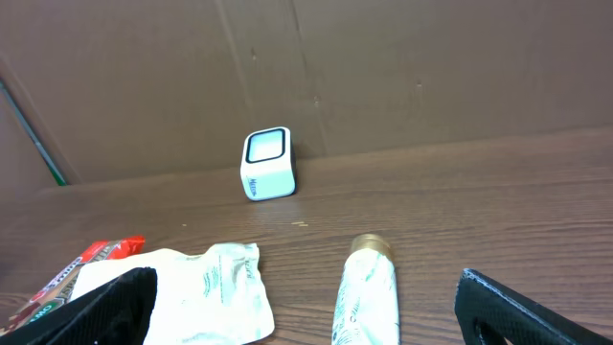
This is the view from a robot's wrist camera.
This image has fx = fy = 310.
Q1. Do you know how far the fingertips are from the white bottle near column 367, row 322? A rough figure will do. Don't use digits.
A1. Seven inches

